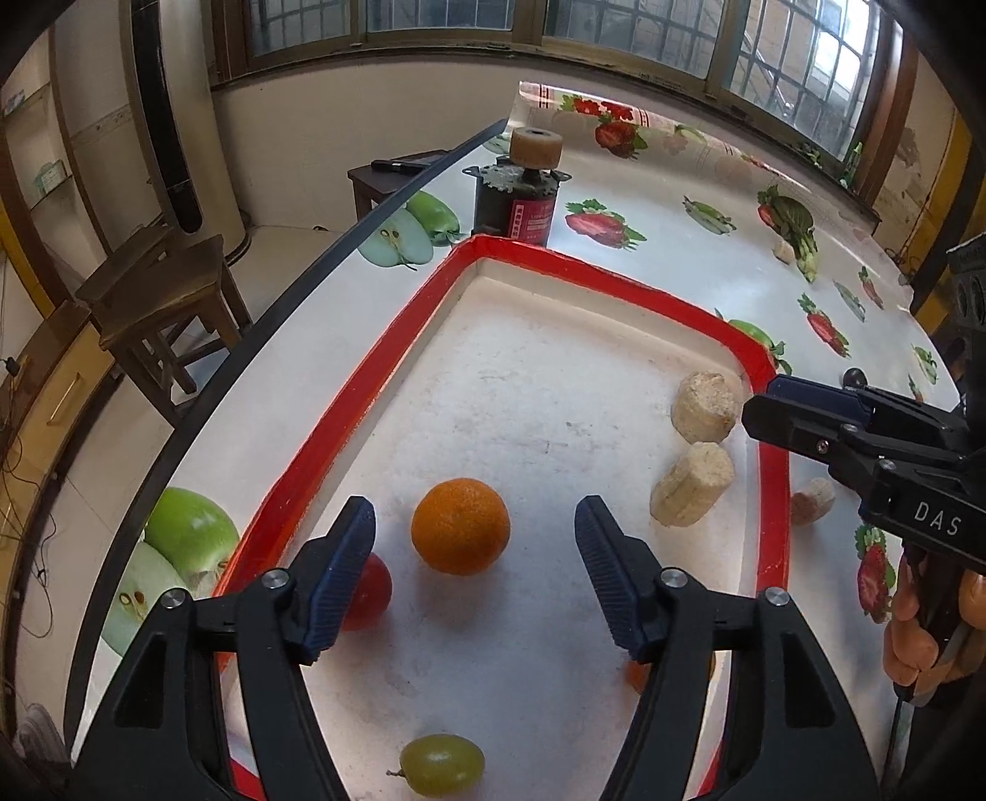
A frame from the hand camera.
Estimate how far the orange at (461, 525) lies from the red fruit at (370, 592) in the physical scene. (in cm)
It comes to 3.9 cm.

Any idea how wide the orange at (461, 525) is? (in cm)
3.5 cm wide.

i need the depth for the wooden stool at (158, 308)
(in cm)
Close to 62.3 cm.

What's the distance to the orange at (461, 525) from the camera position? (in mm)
121 mm.

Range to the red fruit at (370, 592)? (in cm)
The depth is 11.4 cm.

